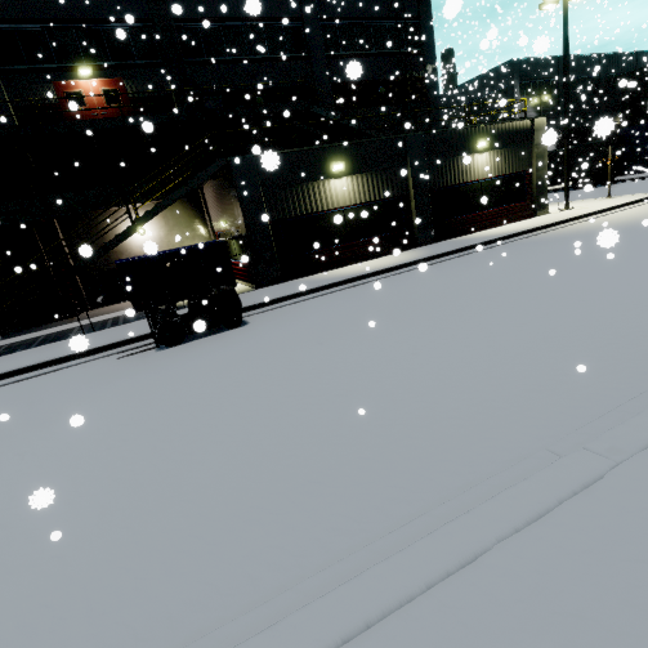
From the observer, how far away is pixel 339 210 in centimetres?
1831

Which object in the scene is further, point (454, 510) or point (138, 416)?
point (138, 416)

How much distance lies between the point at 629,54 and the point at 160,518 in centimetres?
7969

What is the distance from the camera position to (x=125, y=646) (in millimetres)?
2976

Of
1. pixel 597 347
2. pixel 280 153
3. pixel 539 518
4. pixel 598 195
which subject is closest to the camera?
pixel 539 518

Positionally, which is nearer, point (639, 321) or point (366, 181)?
point (639, 321)

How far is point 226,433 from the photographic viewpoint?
5.92 meters

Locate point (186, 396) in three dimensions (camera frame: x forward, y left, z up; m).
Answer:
(7.69, 2.55, -1.35)

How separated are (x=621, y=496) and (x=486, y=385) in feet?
8.99

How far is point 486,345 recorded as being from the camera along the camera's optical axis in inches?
281

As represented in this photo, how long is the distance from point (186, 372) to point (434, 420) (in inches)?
233

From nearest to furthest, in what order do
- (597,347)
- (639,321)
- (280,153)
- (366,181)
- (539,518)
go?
(539,518), (597,347), (639,321), (280,153), (366,181)

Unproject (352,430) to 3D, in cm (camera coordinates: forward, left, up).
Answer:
(527, -37, -140)

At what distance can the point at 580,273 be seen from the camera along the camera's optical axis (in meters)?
10.5

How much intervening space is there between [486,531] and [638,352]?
4.52m

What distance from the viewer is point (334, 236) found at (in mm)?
18427

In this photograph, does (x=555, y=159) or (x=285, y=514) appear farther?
(x=555, y=159)

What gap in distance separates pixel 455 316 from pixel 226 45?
847 inches

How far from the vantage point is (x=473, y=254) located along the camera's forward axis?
16.4 meters

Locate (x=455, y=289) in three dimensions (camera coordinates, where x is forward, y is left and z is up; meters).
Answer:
(11.50, -3.69, 0.96)

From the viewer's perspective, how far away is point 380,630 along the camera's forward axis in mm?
2421

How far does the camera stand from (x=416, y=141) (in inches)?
745

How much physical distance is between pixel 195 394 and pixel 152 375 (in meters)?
2.23
